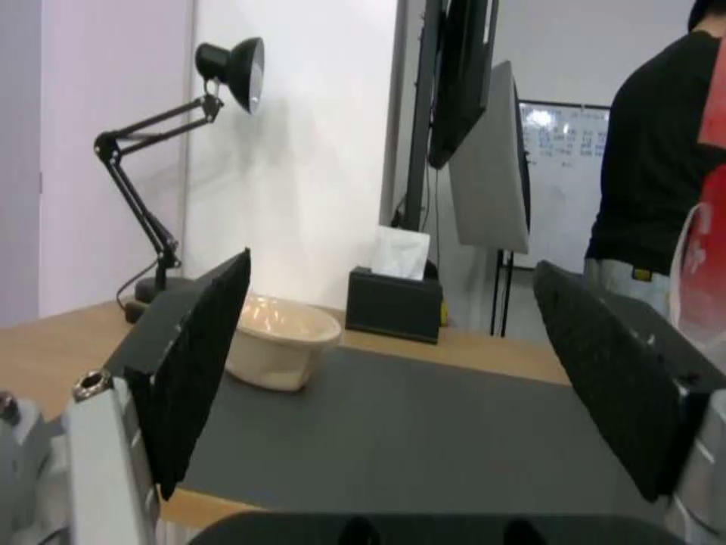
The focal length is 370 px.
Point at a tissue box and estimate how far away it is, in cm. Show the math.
Pixel: (386, 305)
Edges: (348, 297), (440, 313)
Span in pixels = sqrt((440 - 348)**2 + (313 - 297)**2) = 93 px
Physical span ~ 19.8 cm
Distance = focal length * physical span / span in pixels = 370 * 19.8 / 93 = 78.8 cm
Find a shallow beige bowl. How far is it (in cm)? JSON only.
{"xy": [280, 339], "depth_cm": 43.5}
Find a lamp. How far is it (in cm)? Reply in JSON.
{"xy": [238, 69], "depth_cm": 78.4}
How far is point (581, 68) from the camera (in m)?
2.689
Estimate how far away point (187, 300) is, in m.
0.101
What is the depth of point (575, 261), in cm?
270.3
